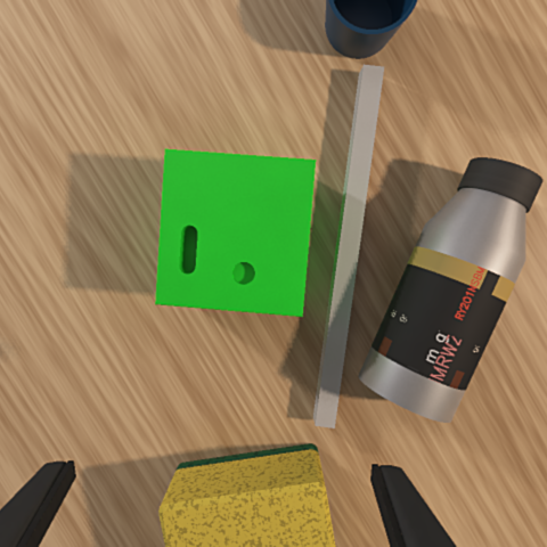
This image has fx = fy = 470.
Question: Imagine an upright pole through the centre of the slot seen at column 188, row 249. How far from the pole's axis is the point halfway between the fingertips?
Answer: approximately 5.5 cm

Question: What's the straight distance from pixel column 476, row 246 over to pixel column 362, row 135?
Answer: approximately 7.0 cm

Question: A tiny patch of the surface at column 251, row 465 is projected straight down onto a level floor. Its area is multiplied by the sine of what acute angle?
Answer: approximately 1°

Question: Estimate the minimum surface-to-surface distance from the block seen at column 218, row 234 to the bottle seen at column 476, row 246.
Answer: approximately 3.6 cm

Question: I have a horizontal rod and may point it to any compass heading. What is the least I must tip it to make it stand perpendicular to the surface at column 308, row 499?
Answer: approximately 90°

